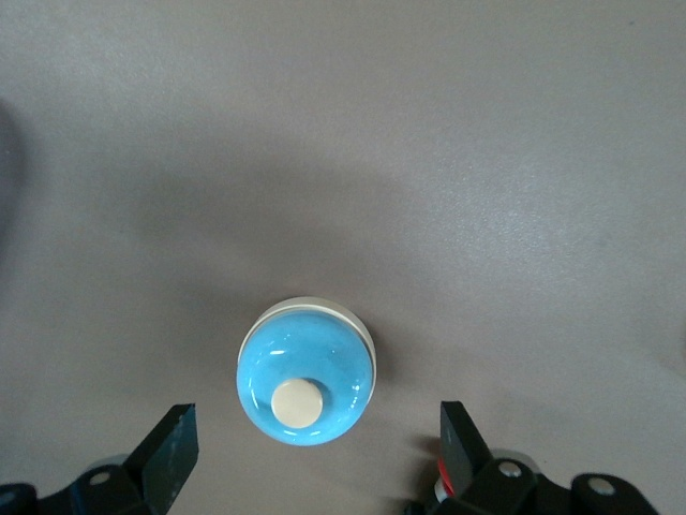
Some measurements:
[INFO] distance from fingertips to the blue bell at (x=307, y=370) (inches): 0.7
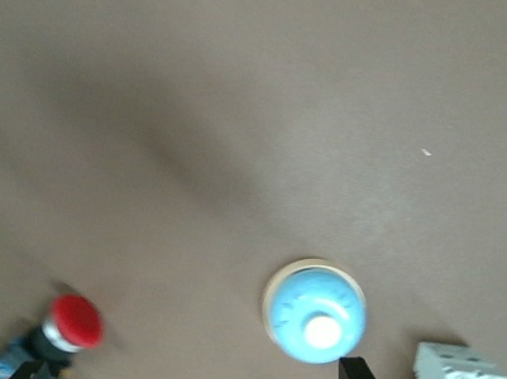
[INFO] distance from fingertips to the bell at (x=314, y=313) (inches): 5.2
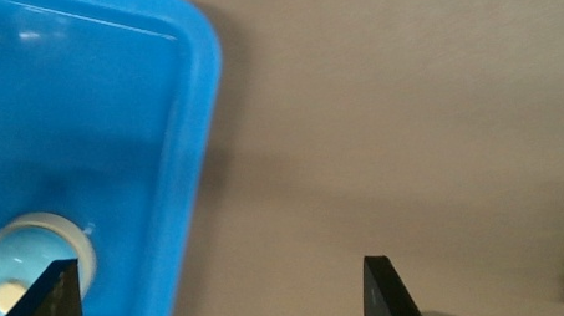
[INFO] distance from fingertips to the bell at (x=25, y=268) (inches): 6.3
